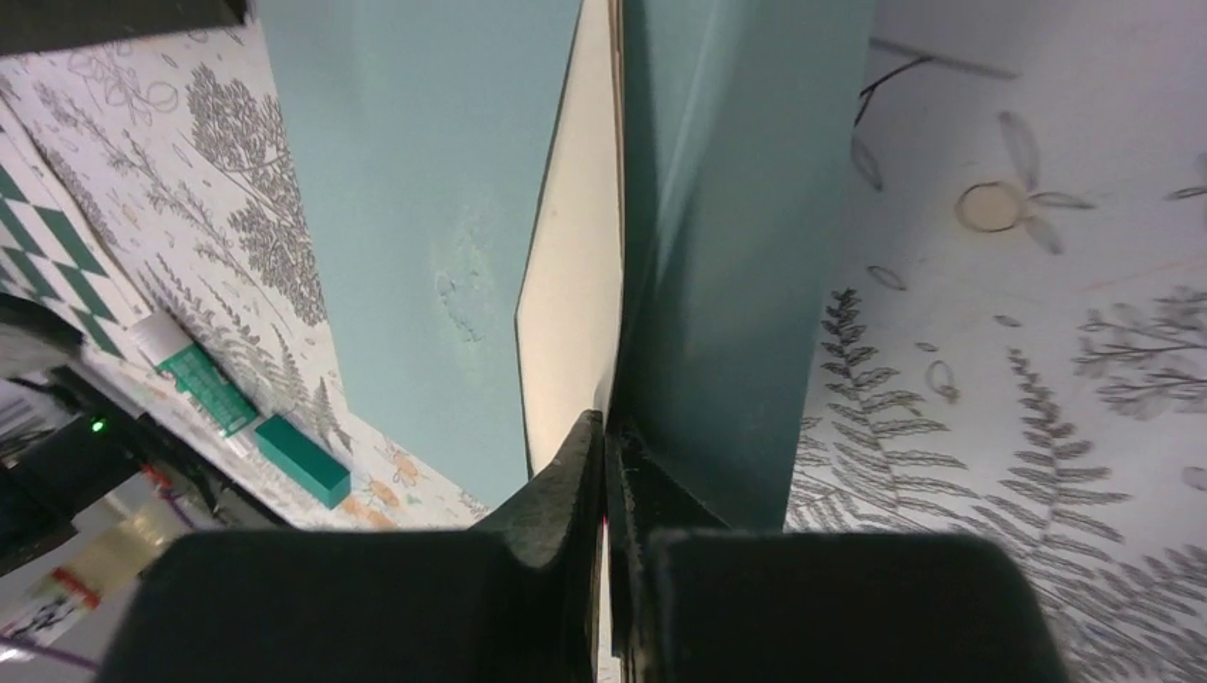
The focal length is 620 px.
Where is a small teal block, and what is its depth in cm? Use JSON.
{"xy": [291, 451], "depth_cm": 29.8}
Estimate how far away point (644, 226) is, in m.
0.119
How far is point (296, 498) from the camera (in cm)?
37.9
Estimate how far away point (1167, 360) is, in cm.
9.1
